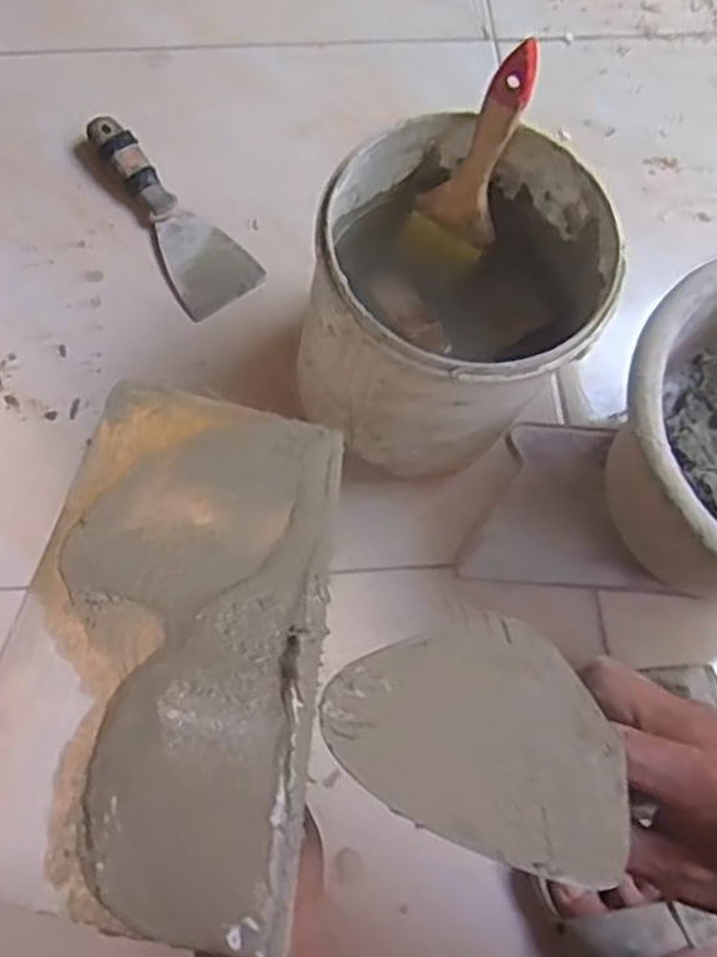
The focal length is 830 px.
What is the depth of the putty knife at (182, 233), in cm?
69.3
